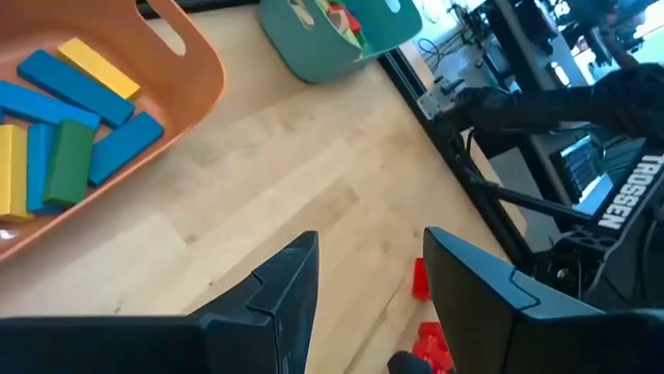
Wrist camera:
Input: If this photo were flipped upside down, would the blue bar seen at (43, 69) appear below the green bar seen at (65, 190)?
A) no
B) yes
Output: B
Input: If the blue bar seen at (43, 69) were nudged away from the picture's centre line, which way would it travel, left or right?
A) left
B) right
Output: A
